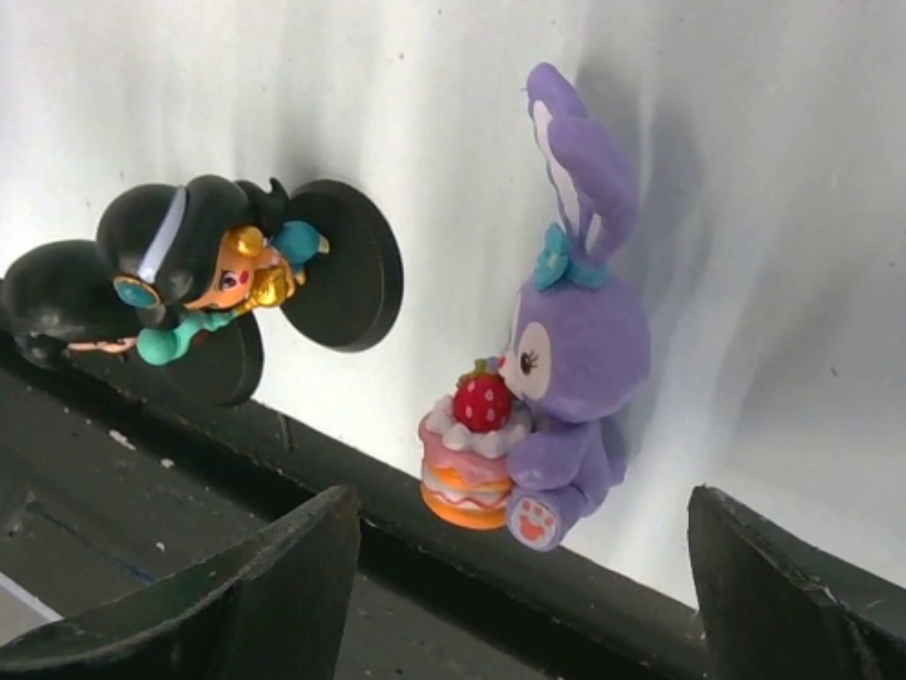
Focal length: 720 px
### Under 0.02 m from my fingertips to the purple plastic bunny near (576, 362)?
No

